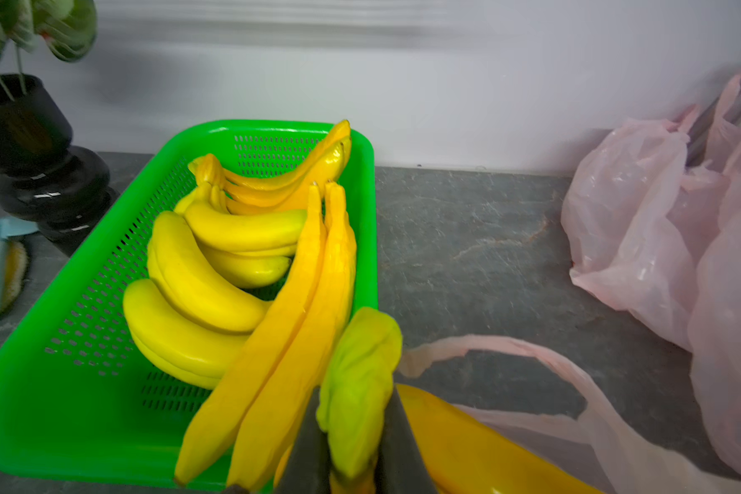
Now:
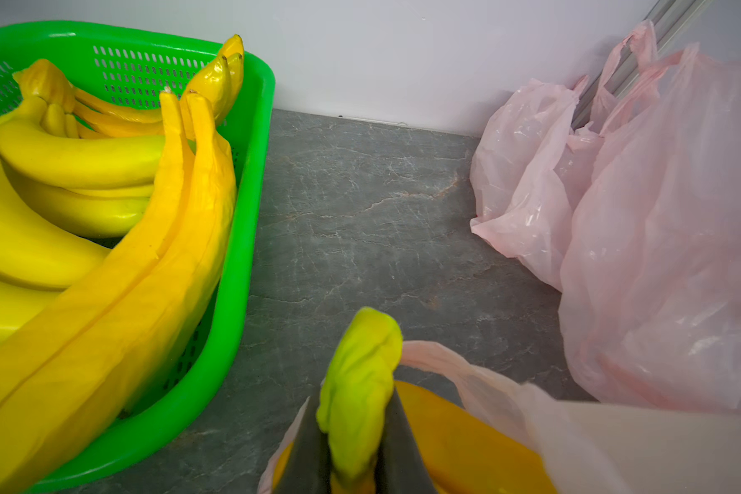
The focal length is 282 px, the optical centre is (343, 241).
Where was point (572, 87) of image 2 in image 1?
[679, 119]
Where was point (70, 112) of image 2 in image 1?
[222, 189]
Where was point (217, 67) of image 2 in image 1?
[336, 152]
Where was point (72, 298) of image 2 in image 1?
[257, 343]
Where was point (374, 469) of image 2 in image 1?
on the gripper
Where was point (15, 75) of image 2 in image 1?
[190, 165]
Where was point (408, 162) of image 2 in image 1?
[492, 208]
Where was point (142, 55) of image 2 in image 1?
[267, 138]
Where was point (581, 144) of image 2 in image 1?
[699, 184]
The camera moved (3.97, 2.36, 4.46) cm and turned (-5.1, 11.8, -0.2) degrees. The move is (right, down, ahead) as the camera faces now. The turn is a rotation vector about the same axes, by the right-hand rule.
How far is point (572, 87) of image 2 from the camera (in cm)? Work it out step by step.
Same point in image 1: (679, 119)
Lens distortion: small, but non-square pixels can throw off triangulation
Depth by eye ≈ 48.7 cm
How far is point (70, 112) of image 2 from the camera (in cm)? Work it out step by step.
Same point in image 1: (222, 189)
Lens distortion: small, but non-square pixels can throw off triangulation
Depth by eye ≈ 28.5 cm
